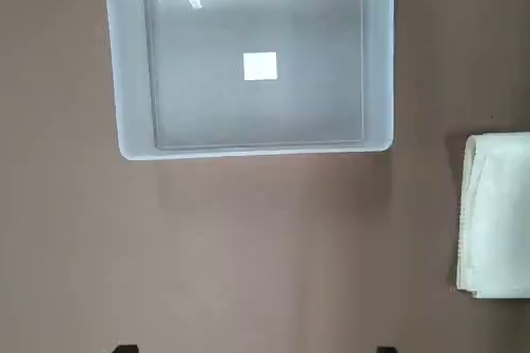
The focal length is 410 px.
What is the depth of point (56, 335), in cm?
62.0
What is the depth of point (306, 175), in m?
0.584
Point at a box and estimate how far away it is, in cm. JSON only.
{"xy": [258, 66], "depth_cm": 56.4}
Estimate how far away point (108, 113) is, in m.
0.572
